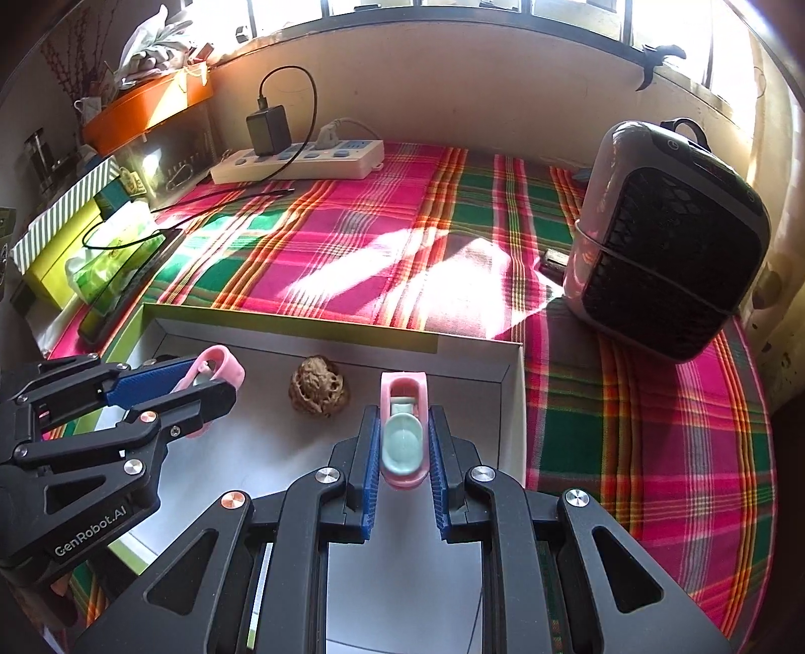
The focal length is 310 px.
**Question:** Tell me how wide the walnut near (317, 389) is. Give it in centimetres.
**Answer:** Something like 2.7 centimetres.

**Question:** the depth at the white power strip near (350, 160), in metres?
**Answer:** Approximately 0.294 metres.

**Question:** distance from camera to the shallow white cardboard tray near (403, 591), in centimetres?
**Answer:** Roughly 9.9 centimetres from the viewpoint.

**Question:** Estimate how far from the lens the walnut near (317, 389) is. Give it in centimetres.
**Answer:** Roughly 13.0 centimetres from the viewpoint.

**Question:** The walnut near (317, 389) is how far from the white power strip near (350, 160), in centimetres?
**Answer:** About 27.0 centimetres.

